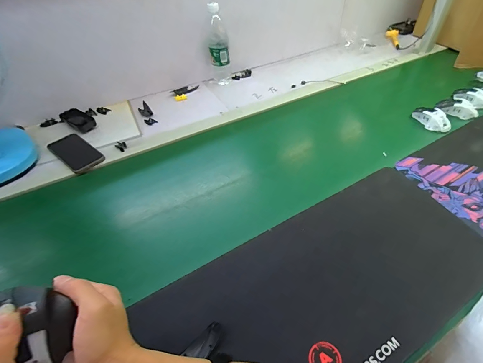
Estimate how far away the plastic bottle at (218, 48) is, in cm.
87.4
